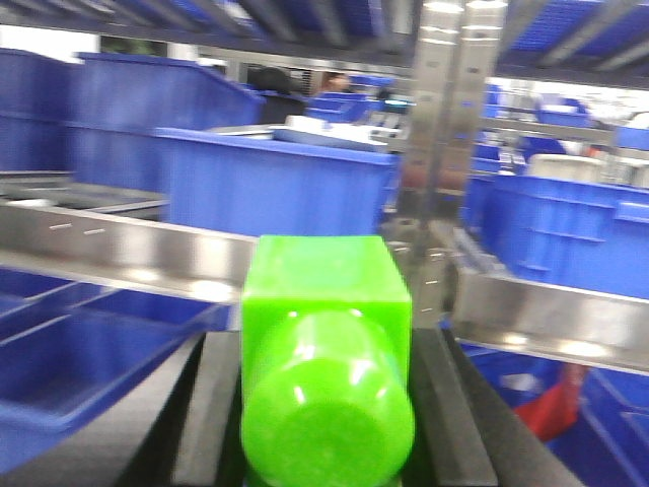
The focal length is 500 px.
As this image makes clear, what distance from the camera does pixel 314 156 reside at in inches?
28.92

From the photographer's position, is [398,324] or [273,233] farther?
[273,233]

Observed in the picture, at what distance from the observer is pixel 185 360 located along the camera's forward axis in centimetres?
10.1

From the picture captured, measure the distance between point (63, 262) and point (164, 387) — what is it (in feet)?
2.599

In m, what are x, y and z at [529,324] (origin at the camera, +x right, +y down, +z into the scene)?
(0.304, 0.143, 0.701)

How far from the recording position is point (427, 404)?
3.53 inches

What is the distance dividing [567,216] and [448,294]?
0.206 m

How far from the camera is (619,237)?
2.346 feet

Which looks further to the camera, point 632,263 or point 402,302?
point 632,263

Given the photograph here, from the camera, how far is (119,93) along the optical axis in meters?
1.053

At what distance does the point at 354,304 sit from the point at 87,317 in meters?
1.372

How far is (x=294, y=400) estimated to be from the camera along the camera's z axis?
0.080 metres

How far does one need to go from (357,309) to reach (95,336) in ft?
4.477

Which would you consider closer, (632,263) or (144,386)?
(144,386)

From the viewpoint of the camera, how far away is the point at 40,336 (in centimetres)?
122.9

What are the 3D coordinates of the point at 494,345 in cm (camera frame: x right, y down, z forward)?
(25.5, 17.3, 70.3)

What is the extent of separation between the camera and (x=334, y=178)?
75.1 cm

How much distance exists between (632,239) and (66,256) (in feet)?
2.768

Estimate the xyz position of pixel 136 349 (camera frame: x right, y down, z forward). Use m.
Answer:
(-0.446, 0.325, 1.278)

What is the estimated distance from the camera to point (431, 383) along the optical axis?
94mm

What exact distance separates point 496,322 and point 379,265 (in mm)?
667
